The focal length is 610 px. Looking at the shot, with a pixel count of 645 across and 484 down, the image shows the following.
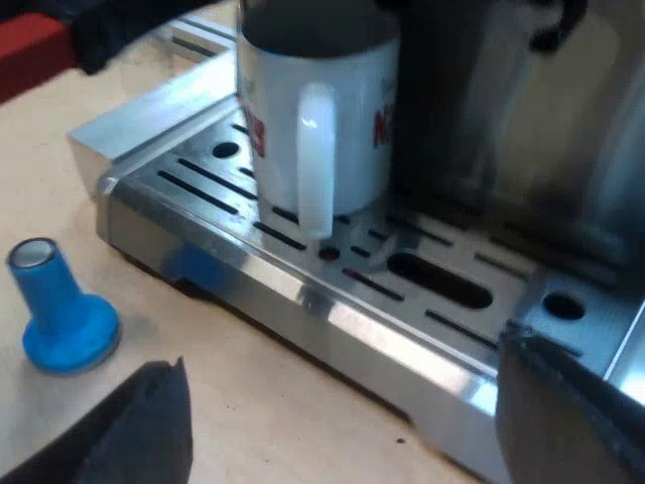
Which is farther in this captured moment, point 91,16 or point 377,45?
point 377,45

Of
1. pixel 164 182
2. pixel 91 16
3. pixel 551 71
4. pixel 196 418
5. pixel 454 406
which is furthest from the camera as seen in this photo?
pixel 164 182

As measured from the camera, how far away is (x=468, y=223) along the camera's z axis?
0.34 m

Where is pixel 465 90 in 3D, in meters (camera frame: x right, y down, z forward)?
(0.069, -0.085, 0.321)

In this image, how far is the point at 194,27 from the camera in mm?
584

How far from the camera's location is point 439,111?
34.0 centimetres

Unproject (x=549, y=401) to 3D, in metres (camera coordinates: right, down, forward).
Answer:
(0.032, 0.022, 0.092)

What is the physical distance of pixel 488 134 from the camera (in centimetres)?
32.9

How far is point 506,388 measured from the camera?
10.9 cm

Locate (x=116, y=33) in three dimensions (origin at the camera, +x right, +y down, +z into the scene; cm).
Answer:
(-7.4, -7.6, 21.5)

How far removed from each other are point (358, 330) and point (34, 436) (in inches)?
6.78

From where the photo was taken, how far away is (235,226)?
33.9 centimetres

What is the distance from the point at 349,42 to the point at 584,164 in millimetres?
139

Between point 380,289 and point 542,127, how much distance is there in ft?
0.37

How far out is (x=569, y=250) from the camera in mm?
319

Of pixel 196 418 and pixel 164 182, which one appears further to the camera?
pixel 164 182

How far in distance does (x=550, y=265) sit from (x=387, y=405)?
0.11 meters

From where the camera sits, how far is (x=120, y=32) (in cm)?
21.6

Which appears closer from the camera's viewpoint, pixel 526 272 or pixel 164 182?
pixel 526 272

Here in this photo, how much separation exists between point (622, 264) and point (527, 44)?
119mm

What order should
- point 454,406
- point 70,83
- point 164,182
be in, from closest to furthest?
point 454,406, point 164,182, point 70,83

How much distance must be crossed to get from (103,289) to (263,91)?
0.563ft

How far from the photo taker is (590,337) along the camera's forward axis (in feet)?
0.91
